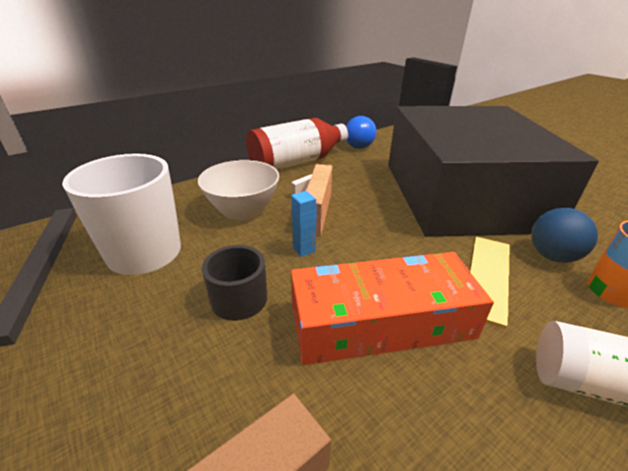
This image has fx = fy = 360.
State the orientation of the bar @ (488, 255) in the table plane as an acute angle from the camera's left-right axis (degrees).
65
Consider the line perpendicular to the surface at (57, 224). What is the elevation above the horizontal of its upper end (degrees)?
90
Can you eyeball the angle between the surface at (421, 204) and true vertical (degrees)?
0
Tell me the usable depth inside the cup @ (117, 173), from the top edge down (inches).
4
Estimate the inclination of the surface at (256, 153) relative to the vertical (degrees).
0
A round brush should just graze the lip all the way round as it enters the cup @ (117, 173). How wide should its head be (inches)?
3
